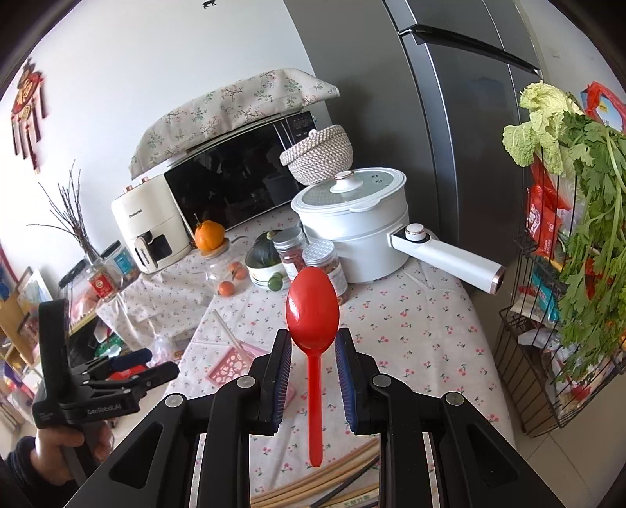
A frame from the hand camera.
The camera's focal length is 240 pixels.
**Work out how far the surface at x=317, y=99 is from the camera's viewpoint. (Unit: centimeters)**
51.3

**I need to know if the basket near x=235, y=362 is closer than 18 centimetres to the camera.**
Nope.

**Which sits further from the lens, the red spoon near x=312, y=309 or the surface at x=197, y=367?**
surface at x=197, y=367

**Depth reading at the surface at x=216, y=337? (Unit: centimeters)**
48.9

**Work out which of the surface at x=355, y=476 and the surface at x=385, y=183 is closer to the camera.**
surface at x=355, y=476

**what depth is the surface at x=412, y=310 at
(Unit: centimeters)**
39.4

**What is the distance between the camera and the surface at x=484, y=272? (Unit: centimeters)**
26.6

